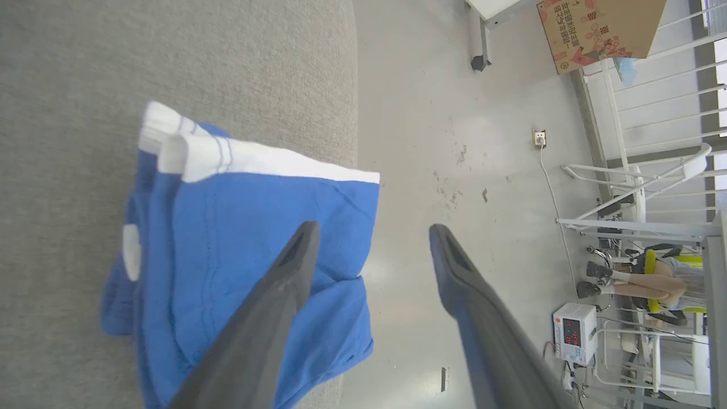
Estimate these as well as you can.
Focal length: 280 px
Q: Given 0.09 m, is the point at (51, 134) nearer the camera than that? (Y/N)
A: N
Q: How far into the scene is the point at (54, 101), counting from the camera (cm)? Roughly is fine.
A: 11 cm
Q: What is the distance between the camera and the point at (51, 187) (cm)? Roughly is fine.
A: 11 cm
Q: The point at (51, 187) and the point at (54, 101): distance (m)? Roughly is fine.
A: 0.04 m
